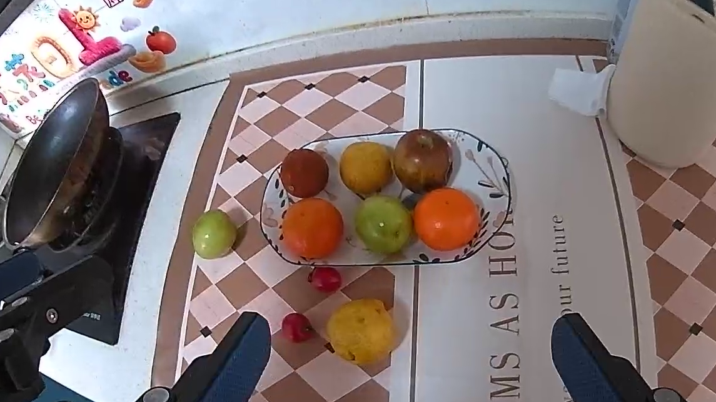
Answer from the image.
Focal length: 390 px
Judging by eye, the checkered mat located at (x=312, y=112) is 52 centimeters from the camera.
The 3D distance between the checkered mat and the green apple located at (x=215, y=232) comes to 21 centimeters.
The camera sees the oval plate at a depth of 41 centimeters.
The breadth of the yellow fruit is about 6 centimeters.
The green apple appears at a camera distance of 41 centimeters.
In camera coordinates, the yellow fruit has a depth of 32 centimeters.
